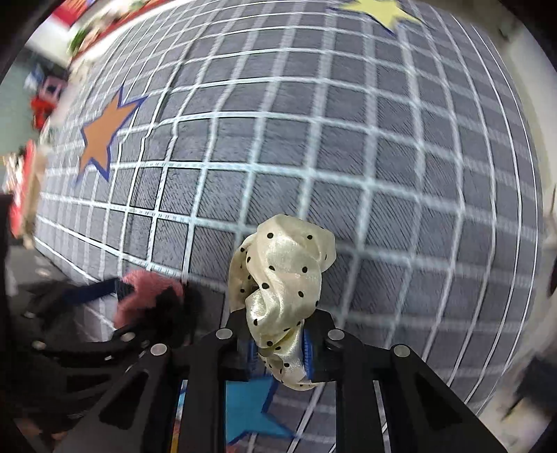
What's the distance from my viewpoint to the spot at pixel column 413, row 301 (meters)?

It's about 0.124 meters away.

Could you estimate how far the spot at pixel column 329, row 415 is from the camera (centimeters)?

13.1 centimeters.

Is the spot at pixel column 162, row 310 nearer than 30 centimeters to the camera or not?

yes

